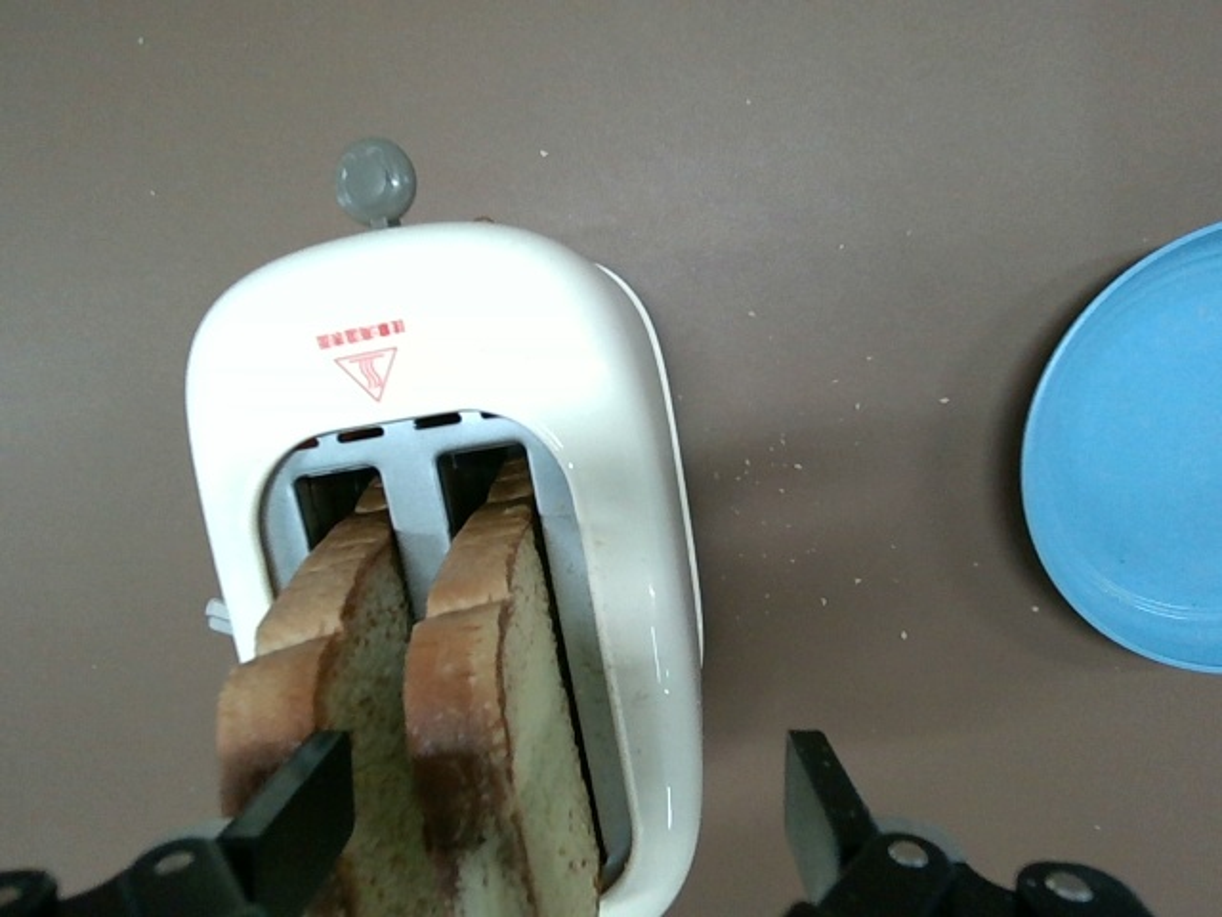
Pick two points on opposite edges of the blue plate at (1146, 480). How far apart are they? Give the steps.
Actual size ≈ 16.3 cm
Edges: (1120, 276), (1120, 644)
Apparent size = 644 − 276 = 368 px
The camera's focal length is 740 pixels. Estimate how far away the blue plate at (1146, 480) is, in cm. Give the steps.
Depth = focal length × actual size / apparent size = 740 × 16.3 / 368 = 32.8 cm
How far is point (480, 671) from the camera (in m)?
0.143
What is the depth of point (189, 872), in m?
0.101
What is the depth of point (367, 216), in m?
0.212
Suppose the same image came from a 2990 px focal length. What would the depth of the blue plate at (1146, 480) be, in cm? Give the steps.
Depth = focal length × actual size / apparent size = 2990 × 16.3 / 368 = 132.4 cm
